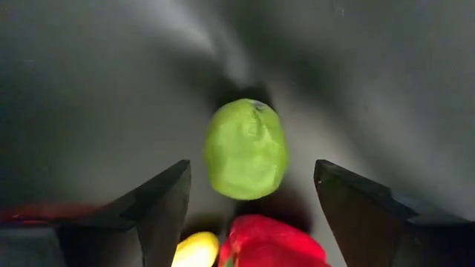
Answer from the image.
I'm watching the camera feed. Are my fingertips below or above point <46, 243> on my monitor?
above

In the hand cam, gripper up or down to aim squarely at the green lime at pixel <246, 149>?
up

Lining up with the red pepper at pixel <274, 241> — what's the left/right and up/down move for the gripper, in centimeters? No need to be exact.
1cm right and 6cm down

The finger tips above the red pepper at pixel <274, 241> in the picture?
yes

